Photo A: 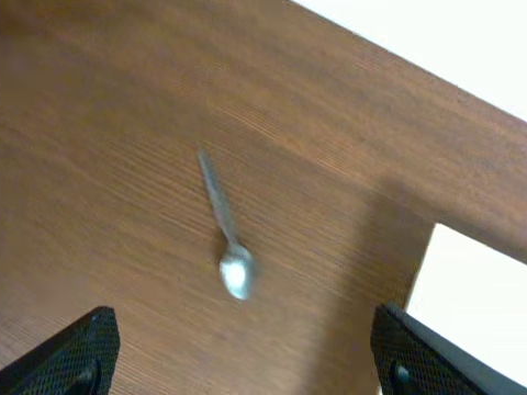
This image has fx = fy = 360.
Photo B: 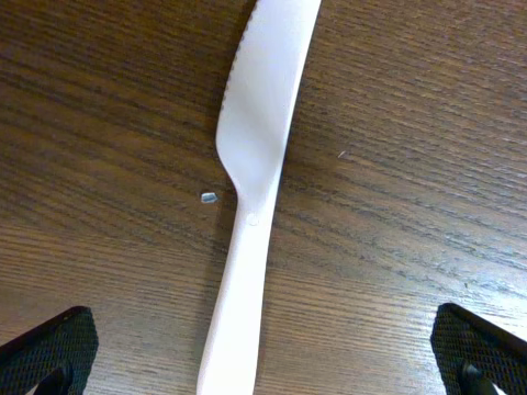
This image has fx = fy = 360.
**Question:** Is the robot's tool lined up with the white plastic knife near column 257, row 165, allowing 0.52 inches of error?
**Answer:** no

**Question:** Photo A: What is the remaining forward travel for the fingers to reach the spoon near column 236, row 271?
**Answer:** approx. 6.4 inches

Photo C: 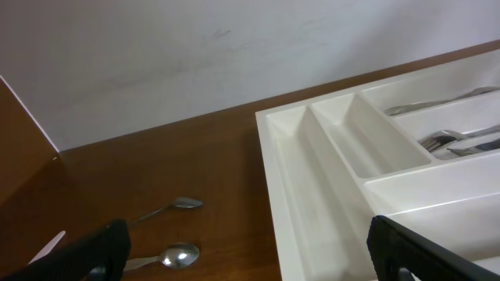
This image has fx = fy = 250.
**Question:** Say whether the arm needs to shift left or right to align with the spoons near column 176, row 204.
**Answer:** left

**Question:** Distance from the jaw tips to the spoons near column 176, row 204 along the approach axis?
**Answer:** approx. 8.5 inches

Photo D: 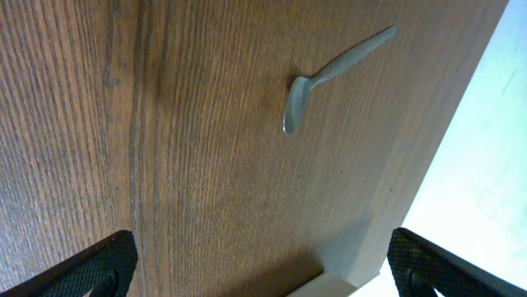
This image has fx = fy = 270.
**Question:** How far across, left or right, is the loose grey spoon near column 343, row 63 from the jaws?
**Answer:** 2.2 inches right

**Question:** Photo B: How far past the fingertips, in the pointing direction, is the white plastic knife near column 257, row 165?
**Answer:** approx. 1.5 inches

